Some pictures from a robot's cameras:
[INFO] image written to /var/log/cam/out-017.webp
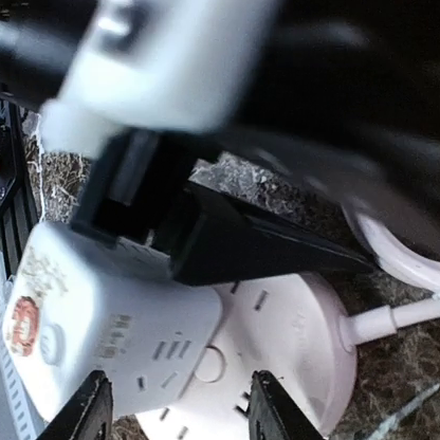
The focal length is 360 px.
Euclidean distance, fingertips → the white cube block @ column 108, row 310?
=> 1.2 inches
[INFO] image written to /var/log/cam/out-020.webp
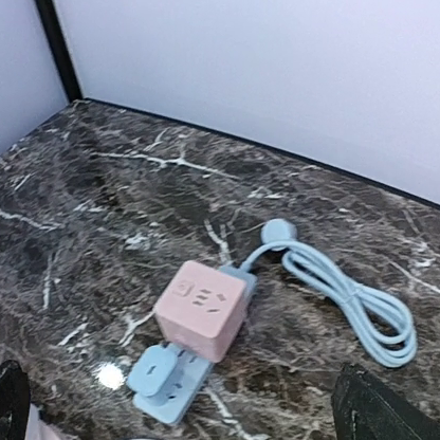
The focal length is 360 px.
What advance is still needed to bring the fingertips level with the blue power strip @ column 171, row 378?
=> 4.9 inches
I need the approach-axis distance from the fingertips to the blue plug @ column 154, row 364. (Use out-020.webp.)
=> 5.1 inches
